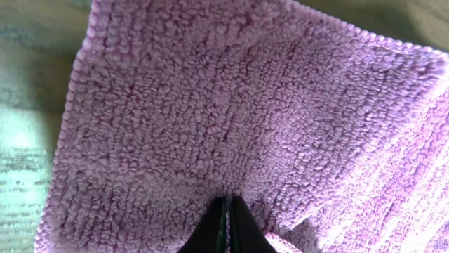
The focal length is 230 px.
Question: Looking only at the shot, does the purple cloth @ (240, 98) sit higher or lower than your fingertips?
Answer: higher

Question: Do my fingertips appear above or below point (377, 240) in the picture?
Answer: above

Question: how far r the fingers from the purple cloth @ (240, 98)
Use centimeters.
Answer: 5 cm

